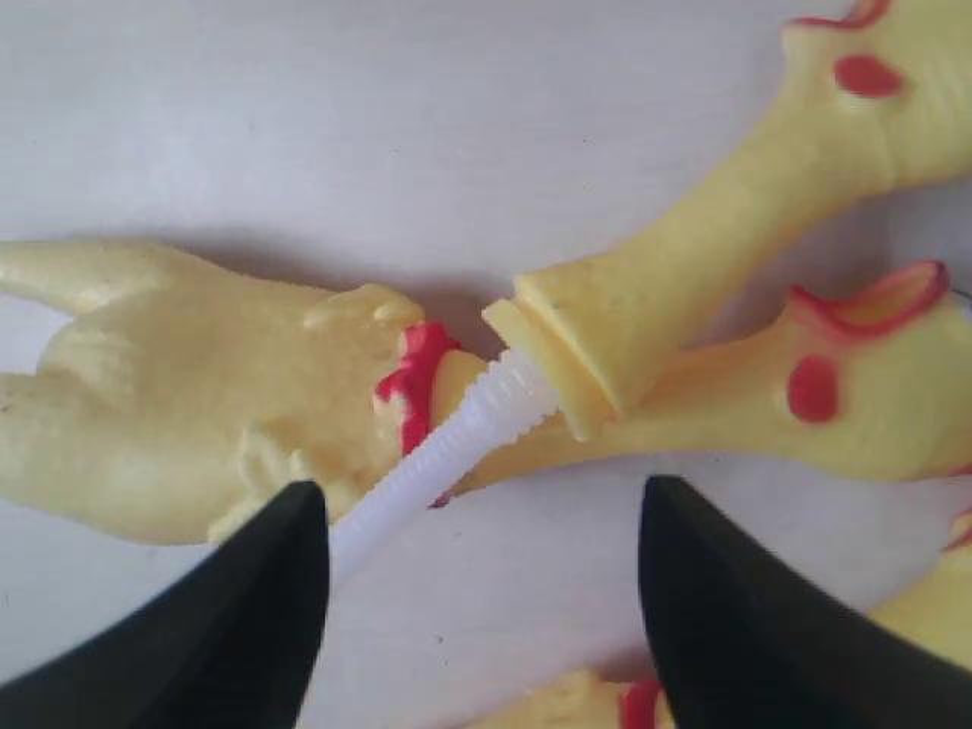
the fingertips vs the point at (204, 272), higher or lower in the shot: lower
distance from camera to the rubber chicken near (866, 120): 16.7 cm
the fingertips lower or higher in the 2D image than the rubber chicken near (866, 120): lower
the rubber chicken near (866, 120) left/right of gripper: right
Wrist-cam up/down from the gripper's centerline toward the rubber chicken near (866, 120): up
